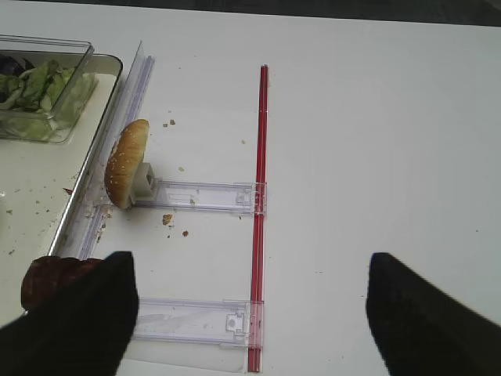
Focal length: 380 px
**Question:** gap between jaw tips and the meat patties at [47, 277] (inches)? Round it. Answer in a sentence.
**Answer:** The straight-line distance between the gripper tips and the meat patties at [47, 277] is 9 in.

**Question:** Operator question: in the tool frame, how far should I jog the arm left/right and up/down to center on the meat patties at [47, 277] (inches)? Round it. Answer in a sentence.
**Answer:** The in-plane displacement from the gripper axis to the meat patties at [47, 277] amounts to 6 in to the left and 4 in down.

